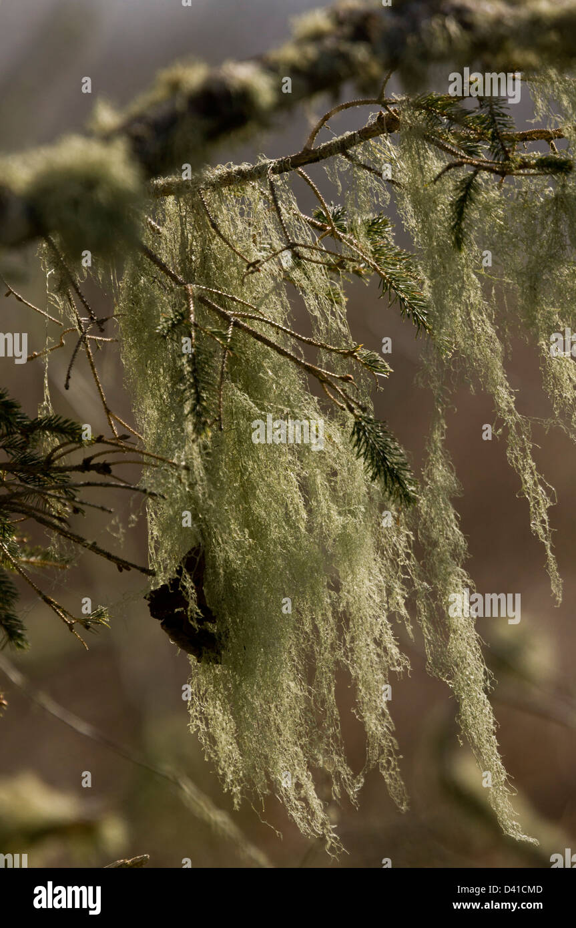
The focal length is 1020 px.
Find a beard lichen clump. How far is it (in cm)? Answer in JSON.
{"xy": [263, 518], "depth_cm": 46.3}
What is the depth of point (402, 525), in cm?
48.4
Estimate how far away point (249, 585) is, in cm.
45.0
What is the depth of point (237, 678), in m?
0.46
